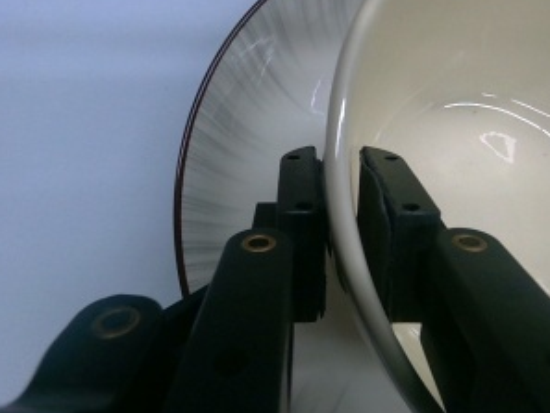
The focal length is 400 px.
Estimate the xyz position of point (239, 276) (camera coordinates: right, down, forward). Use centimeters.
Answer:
(-0.6, 1.2, 6.7)

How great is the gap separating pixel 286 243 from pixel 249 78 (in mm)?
59

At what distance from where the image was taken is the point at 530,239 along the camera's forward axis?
0.419ft

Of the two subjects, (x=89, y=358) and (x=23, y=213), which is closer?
(x=89, y=358)

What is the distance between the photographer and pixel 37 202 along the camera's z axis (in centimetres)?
12.4

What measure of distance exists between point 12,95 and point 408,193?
12.2cm

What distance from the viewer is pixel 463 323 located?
0.059m

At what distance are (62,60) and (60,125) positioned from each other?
0.073 feet

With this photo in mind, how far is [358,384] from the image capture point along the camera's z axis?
11.6 cm

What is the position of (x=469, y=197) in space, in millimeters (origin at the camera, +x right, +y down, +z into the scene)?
(66, -3, 130)

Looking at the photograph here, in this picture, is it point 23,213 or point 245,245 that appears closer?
point 245,245

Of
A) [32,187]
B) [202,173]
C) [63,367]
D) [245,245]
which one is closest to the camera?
[63,367]

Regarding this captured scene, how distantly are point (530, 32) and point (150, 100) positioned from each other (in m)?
0.123

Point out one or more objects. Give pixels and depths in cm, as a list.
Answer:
- bowl [513, 119]: 13.6 cm

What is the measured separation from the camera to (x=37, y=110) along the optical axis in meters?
0.129

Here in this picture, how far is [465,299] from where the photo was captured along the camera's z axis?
60 mm

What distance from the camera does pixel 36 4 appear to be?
13.7 cm

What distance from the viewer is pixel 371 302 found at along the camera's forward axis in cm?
7.7
